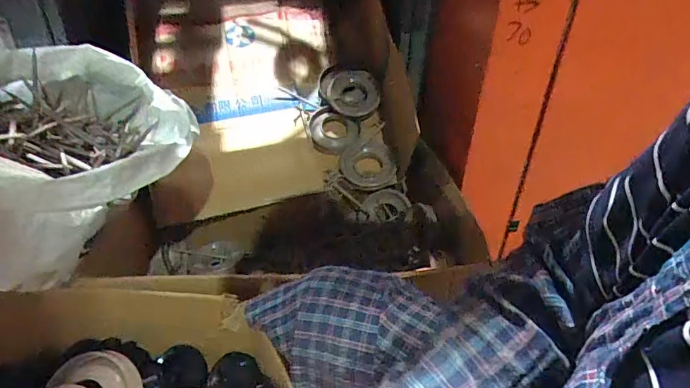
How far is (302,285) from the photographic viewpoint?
0.487 metres

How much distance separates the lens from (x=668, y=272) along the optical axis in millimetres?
214

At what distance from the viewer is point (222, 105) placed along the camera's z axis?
3.717 feet

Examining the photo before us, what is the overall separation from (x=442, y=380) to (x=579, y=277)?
122 mm

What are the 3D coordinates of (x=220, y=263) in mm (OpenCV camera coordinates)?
(-292, 162, 1058)

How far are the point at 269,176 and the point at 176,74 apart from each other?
17.54 inches

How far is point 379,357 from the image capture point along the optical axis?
1.386 feet

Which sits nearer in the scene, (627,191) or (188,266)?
(627,191)

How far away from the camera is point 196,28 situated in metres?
1.190

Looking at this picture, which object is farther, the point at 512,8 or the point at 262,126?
the point at 262,126

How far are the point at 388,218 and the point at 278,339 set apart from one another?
0.612 meters

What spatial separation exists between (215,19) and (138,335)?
841mm

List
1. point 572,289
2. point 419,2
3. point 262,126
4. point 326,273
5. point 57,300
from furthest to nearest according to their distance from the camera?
point 262,126, point 419,2, point 57,300, point 326,273, point 572,289

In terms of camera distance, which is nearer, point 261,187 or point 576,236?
point 576,236

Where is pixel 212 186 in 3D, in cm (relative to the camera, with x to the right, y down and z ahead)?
(-30.8, -1.7, 104.9)

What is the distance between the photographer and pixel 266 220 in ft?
3.353

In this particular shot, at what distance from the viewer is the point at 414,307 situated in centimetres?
45.5

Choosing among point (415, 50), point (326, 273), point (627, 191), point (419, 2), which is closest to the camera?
point (627, 191)

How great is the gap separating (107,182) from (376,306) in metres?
0.335

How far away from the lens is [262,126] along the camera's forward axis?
3.597 ft

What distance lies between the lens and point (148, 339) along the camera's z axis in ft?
2.074

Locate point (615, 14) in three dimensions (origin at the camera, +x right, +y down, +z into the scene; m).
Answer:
(0.436, -0.290, 0.726)

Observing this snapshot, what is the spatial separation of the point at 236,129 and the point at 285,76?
191 mm
